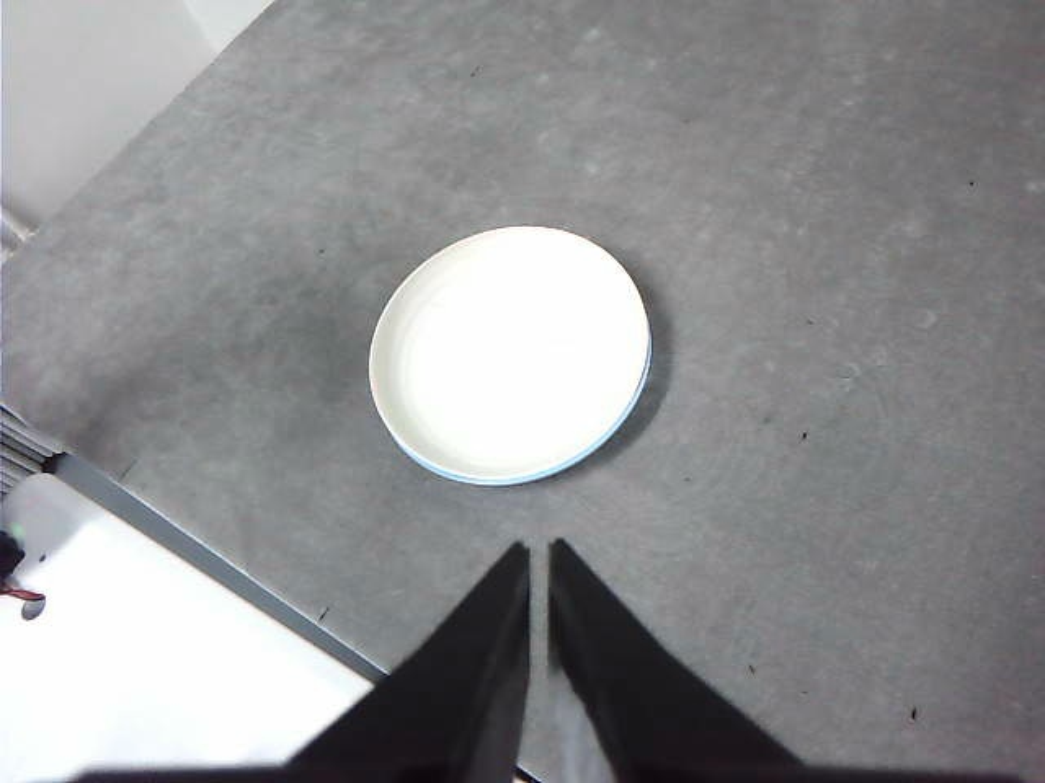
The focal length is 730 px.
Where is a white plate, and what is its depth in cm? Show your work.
Location: (508, 348)
Edge pixels: (382, 420), (637, 292)
Size in the image = √((637 − 382)² + (420 − 292)²) = 285 px
Actual size ≈ 20.2 cm
Distance = focal length × actual size ÷ size in the image = 730 × 20.2 ÷ 285 = 51.7 cm
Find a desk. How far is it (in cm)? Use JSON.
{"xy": [817, 243], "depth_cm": 53.6}
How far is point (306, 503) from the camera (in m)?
0.528
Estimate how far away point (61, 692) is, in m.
0.496
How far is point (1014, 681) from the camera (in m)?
0.376
